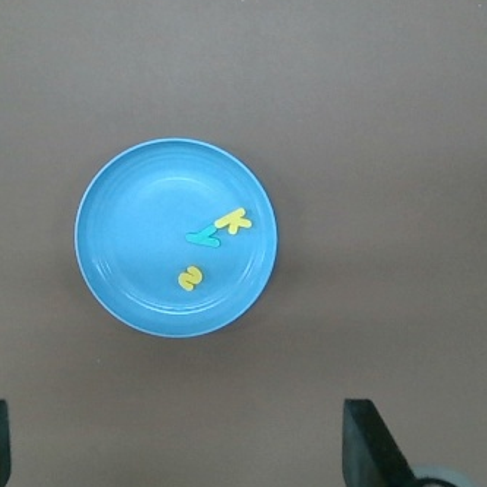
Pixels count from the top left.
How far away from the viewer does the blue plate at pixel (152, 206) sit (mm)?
Somewhere near 568 mm.
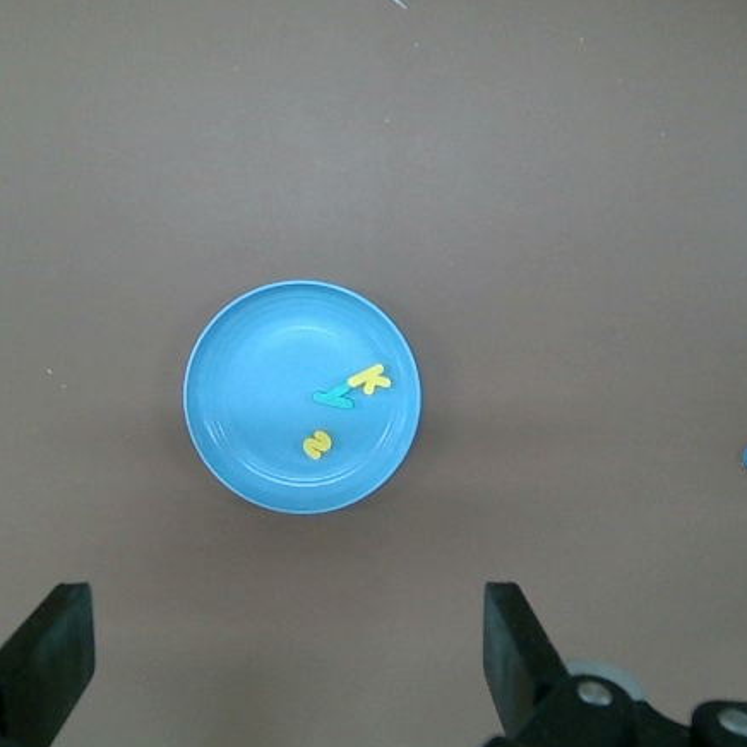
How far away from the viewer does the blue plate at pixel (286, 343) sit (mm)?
Somewhere near 567 mm.
